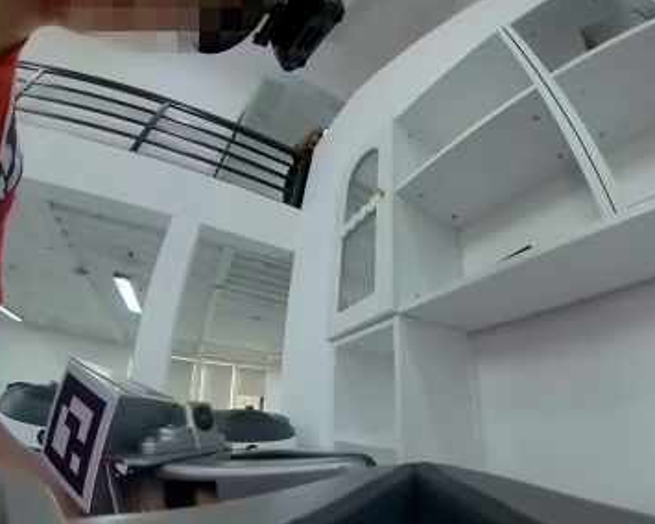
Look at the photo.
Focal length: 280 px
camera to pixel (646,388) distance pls About 8.3 inches.
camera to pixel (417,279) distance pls About 22.4 inches.
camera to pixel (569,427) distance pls About 12.0 inches.
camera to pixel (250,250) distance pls About 94.8 inches.
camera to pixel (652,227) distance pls About 7.1 inches.
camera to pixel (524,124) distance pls About 16.7 inches.
